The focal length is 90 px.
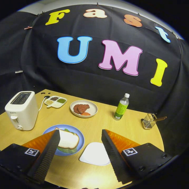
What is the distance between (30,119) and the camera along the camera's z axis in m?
0.320

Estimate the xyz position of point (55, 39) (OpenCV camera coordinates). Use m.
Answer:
(-0.344, -0.613, 0.605)

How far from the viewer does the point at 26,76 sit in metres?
0.798

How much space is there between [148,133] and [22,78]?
56.11 inches

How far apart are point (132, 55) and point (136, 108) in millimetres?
562

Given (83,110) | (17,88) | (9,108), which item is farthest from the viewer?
(17,88)

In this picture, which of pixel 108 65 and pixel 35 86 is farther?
pixel 35 86

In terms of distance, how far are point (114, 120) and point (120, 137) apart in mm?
472

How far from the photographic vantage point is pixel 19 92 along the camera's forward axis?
376 millimetres

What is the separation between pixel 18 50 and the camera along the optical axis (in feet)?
1.885

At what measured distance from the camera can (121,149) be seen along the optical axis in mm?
79

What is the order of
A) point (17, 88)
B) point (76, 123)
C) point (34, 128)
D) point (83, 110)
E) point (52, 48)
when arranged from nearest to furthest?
point (34, 128) < point (76, 123) < point (83, 110) < point (52, 48) < point (17, 88)

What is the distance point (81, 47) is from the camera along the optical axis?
2.034 feet

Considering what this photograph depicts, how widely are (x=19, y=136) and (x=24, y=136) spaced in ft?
0.107

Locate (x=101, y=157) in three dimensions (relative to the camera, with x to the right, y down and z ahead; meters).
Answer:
(0.041, 0.304, 0.267)

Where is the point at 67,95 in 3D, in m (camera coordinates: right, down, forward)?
(-0.255, 0.009, 0.798)

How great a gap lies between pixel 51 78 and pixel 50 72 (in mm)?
78

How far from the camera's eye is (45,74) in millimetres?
793

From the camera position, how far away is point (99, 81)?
2.395 ft

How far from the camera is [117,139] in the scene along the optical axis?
10.6 cm

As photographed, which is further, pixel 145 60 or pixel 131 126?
pixel 145 60

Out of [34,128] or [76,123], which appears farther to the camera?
[76,123]

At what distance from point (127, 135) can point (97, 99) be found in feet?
1.542
